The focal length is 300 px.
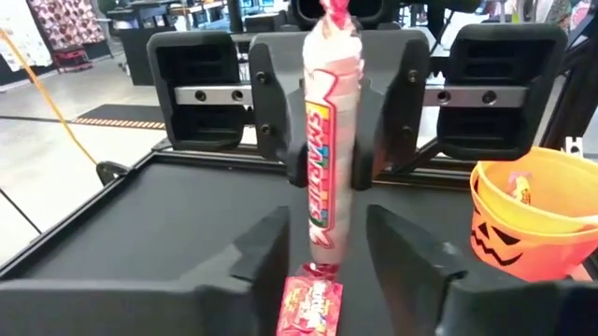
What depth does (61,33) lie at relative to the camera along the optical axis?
450.3 centimetres

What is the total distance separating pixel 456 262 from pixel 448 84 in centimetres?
11.0

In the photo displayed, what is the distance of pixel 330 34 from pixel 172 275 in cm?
40.7

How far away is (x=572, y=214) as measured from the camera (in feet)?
1.173

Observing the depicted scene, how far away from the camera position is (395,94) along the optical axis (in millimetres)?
130

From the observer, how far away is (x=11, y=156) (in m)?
2.558

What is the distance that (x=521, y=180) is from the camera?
37.9cm

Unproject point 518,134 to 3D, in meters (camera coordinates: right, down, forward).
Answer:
(0.105, -0.018, 0.144)

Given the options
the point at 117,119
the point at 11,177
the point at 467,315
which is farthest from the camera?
the point at 117,119

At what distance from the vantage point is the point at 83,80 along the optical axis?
440.0cm

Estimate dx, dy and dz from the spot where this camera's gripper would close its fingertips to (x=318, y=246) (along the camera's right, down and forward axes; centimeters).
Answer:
(-0.5, 0.4, -1.9)

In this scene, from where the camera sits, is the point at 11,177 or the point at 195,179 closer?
the point at 195,179

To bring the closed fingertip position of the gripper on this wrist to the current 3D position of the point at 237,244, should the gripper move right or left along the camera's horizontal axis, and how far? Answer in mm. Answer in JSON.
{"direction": "left", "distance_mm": 26}

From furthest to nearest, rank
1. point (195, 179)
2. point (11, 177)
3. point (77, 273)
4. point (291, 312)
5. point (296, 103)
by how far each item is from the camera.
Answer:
1. point (11, 177)
2. point (195, 179)
3. point (77, 273)
4. point (291, 312)
5. point (296, 103)

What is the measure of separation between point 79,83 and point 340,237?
17.748ft

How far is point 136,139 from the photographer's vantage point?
104.18 inches

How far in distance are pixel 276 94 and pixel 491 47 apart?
0.101 m

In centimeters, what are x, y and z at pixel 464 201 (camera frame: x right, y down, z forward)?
(25.9, 4.9, 47.6)

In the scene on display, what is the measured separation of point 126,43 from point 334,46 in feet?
14.402

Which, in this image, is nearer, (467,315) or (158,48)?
(467,315)

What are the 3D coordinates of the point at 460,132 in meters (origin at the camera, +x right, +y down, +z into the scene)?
(0.084, -0.020, 0.159)

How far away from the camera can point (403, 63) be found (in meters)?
0.124

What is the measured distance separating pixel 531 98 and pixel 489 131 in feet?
0.086

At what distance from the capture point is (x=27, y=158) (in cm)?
250.9

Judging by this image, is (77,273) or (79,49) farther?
(79,49)

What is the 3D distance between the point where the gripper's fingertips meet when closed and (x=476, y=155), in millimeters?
92

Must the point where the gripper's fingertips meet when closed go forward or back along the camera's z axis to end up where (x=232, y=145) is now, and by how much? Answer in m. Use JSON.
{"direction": "forward", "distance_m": 0.063}
